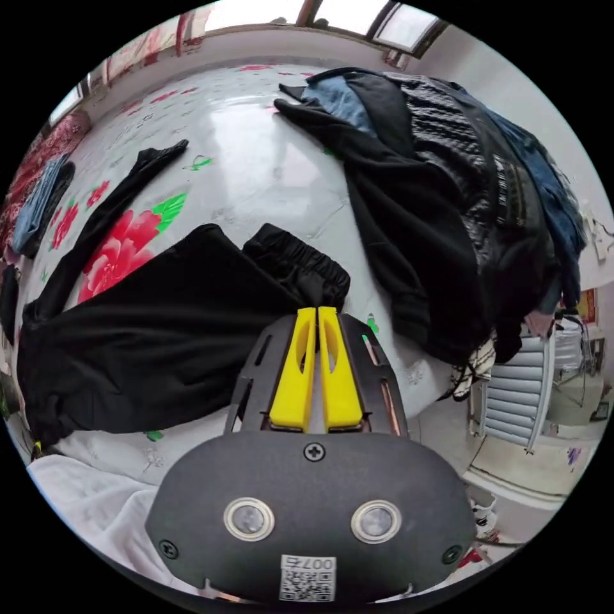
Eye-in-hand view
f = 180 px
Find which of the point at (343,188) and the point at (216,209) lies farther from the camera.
The point at (343,188).

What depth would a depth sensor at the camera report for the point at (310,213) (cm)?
Approx. 25.1cm.

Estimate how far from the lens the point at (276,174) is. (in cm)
Approx. 25.3cm.

